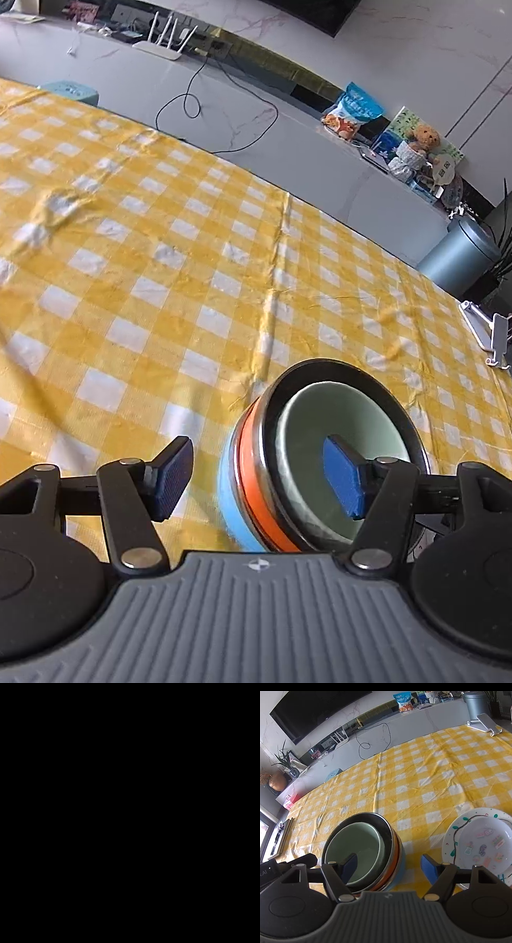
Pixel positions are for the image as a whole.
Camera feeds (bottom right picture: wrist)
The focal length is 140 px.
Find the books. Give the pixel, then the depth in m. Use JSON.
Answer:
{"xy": [283, 834], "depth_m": 0.562}

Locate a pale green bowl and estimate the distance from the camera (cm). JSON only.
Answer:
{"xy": [354, 846], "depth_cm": 23.7}

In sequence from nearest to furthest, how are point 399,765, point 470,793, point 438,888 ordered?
point 438,888
point 470,793
point 399,765

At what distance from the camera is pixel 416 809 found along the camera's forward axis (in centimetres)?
31.1

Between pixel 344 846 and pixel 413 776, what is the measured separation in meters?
0.26

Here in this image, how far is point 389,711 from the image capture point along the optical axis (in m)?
1.40

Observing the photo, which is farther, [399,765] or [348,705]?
[348,705]

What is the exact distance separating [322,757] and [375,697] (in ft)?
3.29

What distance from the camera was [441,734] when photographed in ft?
1.52

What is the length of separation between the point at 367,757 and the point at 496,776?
1536mm

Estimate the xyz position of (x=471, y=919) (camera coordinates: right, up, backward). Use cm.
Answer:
(3.2, -3.9, -3.7)

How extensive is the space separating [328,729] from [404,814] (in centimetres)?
179.9

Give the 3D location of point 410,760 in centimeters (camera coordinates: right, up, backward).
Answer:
(7.7, 17.9, -43.7)

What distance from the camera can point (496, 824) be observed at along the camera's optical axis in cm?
18.4

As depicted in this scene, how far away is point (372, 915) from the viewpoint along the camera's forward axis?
4.5cm

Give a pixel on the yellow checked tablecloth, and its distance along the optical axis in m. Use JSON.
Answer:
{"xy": [411, 778], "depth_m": 0.384}

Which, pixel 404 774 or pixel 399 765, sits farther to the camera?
pixel 399 765

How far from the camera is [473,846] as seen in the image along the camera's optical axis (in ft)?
0.63

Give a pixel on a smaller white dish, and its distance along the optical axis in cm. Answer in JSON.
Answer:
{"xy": [487, 842], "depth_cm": 18.2}

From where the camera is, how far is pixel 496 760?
27.7cm

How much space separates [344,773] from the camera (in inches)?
24.65
